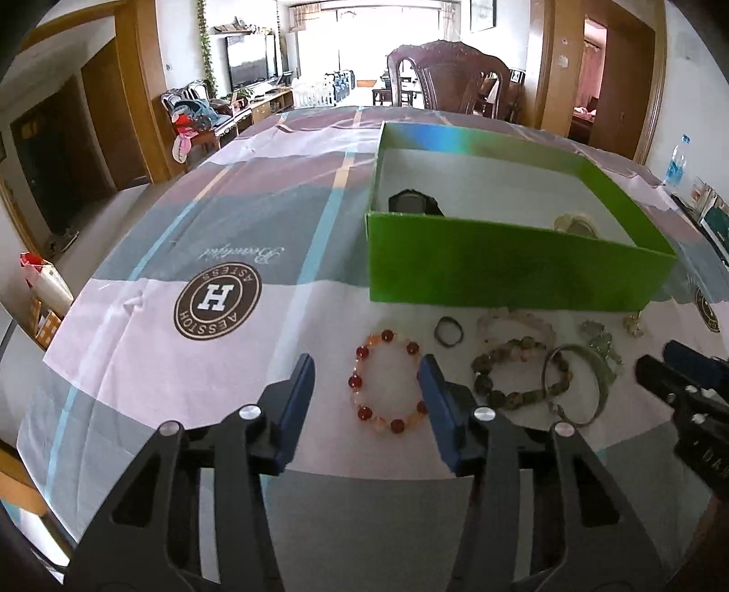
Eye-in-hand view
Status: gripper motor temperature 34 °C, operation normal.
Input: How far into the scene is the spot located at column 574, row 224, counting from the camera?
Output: 8.5 in
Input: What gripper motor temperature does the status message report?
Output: The reported gripper motor temperature is 34 °C.
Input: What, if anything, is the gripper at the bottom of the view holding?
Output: The gripper does not appear to be holding anything, as its jaws are open.
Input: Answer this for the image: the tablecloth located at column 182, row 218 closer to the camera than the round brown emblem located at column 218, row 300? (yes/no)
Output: No
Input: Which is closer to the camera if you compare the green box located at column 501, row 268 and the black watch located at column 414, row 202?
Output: The green box
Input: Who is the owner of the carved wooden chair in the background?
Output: The ownership of the chair cannot be determined from the photo.
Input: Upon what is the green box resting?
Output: On the cloth-covered table
